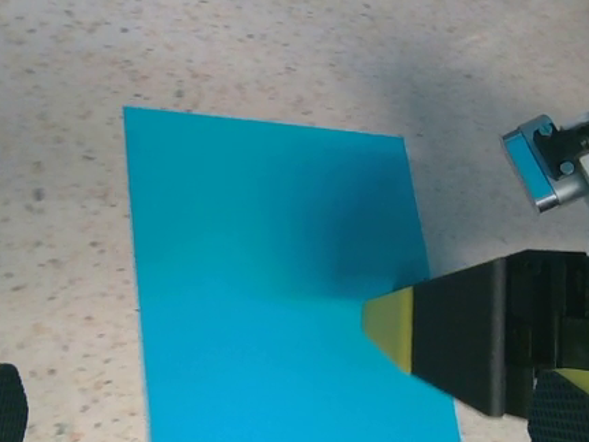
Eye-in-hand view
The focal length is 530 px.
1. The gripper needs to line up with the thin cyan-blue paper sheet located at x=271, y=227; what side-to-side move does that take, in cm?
left: 0.3 cm
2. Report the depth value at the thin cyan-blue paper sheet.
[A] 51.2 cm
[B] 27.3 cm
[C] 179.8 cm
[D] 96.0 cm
B
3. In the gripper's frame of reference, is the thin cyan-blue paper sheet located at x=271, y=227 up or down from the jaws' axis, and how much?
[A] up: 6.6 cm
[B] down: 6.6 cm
B
